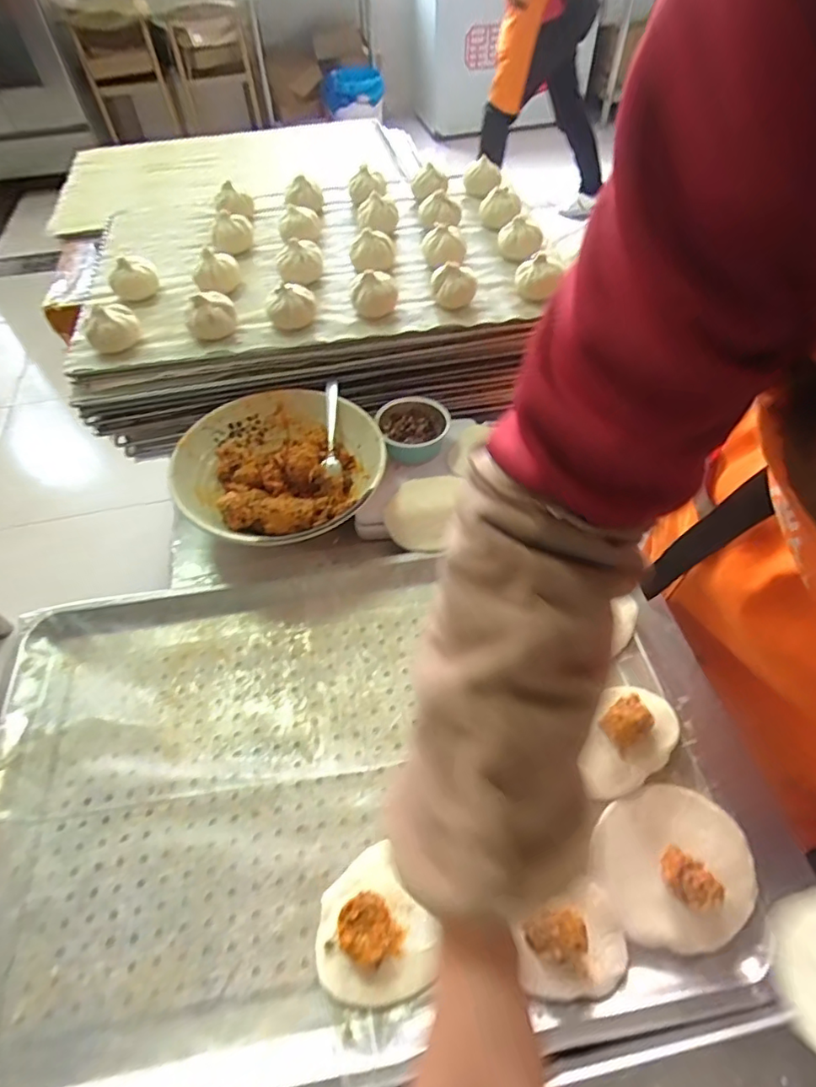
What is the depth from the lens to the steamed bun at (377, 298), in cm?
62.9
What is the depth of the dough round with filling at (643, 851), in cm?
40.1
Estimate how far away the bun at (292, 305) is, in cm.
61.4
